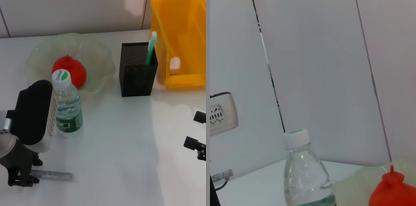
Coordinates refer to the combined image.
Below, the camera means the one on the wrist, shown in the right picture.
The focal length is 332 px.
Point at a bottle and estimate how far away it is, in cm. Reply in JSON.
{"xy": [310, 189], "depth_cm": 38.5}
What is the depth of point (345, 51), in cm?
76.0
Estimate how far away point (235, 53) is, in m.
0.980
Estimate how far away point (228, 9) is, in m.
0.977
